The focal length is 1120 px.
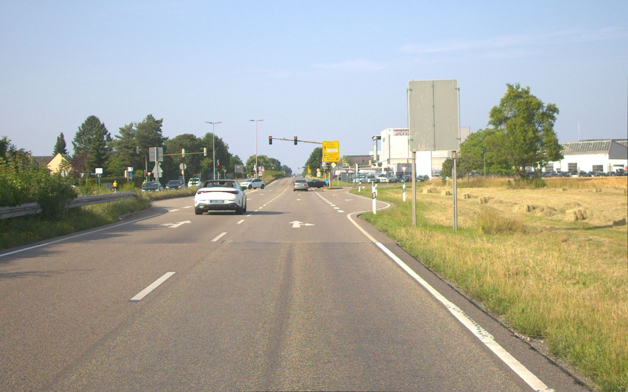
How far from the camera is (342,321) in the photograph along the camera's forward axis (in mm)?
11601

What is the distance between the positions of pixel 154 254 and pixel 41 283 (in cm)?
564

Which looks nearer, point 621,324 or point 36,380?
point 36,380

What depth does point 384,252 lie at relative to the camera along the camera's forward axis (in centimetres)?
2199

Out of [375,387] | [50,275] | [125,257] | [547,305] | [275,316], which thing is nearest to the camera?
[375,387]

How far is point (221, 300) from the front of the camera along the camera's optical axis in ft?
44.6

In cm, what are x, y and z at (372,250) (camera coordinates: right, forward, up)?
(122, 2267, -117)

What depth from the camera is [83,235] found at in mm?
27548

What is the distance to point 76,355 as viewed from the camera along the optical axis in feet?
30.9

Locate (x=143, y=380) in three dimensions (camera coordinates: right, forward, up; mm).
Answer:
(-1264, 8408, -1408)

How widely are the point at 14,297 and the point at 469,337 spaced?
6065 millimetres

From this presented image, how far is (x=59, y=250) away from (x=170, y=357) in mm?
13359

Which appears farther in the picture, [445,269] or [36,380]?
[445,269]

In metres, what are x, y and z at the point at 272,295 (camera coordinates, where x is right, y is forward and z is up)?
(-0.49, 14.16, -1.31)

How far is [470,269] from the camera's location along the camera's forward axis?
56.9 ft

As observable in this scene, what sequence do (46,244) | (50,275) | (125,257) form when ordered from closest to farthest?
(50,275)
(125,257)
(46,244)

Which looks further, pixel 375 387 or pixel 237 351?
pixel 237 351

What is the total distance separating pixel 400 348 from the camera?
32.4 ft

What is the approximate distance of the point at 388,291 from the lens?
14724 millimetres

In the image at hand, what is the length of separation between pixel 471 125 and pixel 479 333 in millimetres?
21408

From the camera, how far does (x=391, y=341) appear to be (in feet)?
34.1

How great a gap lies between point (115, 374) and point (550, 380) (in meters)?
3.29

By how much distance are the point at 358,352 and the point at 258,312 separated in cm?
297
